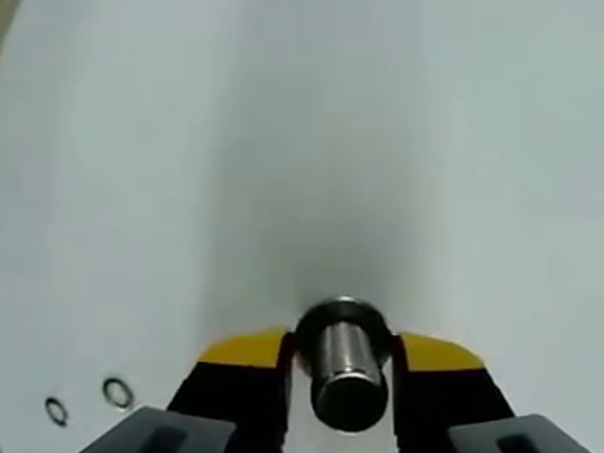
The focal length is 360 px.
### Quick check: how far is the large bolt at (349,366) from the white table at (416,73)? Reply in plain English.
Approximately 128 millimeters.

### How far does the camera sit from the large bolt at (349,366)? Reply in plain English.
It's 84 millimeters away.

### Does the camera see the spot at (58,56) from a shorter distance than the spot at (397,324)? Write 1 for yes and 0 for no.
0

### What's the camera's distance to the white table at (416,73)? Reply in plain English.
Maybe 146 millimeters.

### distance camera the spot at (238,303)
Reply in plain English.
Somewhere near 147 millimeters.

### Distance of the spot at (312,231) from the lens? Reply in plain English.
About 146 millimeters.

